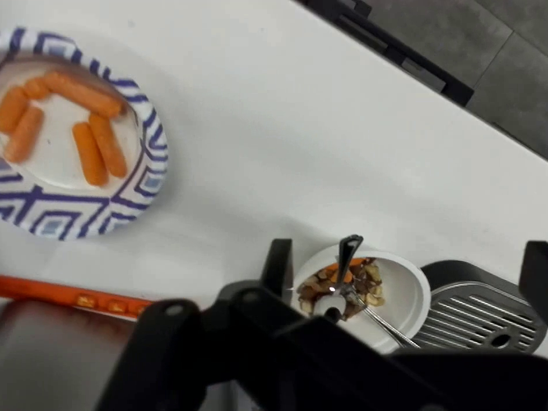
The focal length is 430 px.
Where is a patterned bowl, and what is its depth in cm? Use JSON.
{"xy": [35, 193], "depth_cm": 32.6}
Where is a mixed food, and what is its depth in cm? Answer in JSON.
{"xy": [362, 274], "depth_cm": 45.6}
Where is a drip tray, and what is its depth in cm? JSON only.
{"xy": [481, 317], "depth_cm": 48.7}
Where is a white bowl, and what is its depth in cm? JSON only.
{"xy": [406, 291], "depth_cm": 44.9}
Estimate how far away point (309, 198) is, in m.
0.400
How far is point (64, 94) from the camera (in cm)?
29.9
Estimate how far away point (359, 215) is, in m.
0.421
